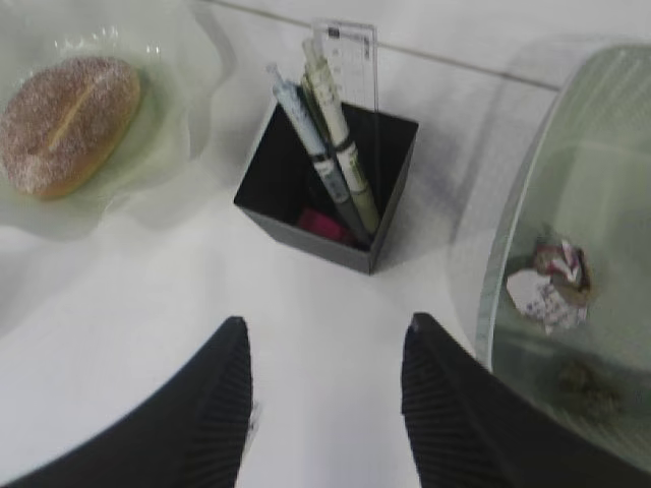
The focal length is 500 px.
TCP correction for the pen at (286, 92)	Left: 0.015 m and up: 0.032 m.
fingertip plane to the pen at (286, 92)	0.148 m.
